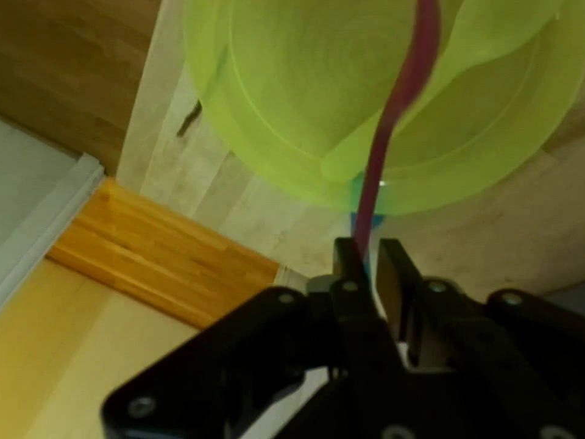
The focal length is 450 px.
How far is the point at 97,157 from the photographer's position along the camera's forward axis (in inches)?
66.87

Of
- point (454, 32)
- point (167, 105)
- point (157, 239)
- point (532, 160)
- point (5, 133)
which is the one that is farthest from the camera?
point (157, 239)

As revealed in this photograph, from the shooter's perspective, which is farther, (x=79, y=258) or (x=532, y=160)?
(x=79, y=258)

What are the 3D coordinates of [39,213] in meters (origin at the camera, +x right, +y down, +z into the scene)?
(-0.873, -0.020, 1.530)

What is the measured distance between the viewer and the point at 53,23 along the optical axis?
4.319ft

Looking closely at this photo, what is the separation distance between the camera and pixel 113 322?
2.514 metres

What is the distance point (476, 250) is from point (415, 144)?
0.348 ft

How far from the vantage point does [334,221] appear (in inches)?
13.15

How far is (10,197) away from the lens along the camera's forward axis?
1519mm

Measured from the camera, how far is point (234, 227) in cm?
36.6

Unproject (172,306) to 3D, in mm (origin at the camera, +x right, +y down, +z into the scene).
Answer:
(-684, 500, 2537)

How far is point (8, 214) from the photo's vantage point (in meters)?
1.490

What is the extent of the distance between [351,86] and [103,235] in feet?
6.938

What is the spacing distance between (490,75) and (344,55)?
74 mm

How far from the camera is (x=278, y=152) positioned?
0.931 ft

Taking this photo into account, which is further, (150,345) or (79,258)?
(150,345)

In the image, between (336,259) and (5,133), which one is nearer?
(336,259)

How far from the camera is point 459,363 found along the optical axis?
3.73 inches

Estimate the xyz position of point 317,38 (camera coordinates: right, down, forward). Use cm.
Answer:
(1.3, -9.3, 23.2)

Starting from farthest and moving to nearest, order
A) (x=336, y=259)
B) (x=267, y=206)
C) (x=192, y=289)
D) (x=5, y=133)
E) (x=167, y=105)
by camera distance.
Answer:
(x=192, y=289)
(x=5, y=133)
(x=267, y=206)
(x=167, y=105)
(x=336, y=259)

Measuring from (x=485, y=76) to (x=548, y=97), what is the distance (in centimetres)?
3.1

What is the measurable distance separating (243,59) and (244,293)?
2030 millimetres

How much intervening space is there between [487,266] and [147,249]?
198.7 centimetres
